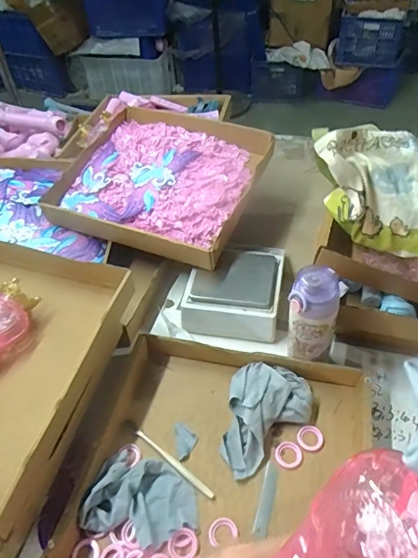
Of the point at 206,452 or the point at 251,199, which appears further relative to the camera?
the point at 251,199

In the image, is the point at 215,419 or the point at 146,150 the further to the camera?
the point at 146,150

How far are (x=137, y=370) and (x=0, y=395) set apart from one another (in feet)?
0.659

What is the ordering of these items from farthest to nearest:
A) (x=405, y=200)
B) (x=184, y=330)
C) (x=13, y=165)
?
(x=13, y=165)
(x=184, y=330)
(x=405, y=200)

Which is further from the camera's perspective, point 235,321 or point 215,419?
point 235,321

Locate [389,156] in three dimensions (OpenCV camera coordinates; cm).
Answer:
(27.7, -18.8, 66.3)

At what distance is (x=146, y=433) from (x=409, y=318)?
44.9 centimetres

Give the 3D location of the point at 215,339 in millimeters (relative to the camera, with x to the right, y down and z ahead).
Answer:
(13, 108, 791)

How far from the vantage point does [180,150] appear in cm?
99.7

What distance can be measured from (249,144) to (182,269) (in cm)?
33.3

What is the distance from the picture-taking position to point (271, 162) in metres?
1.168

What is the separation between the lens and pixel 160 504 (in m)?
0.612

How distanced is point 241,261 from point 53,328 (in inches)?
14.23

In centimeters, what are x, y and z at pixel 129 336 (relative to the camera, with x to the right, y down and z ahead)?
(-14.2, 10.3, 79.5)

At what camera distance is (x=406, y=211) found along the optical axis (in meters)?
0.642

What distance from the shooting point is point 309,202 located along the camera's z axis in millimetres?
1064

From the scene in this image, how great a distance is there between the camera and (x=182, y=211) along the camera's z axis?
0.904 meters

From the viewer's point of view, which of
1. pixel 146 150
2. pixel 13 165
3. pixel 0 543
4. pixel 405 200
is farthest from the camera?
pixel 13 165

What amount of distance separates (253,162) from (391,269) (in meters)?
0.415

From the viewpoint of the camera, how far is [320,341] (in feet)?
2.163

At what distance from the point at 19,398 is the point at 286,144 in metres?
0.991

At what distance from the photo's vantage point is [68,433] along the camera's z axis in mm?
604

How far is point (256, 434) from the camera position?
650mm
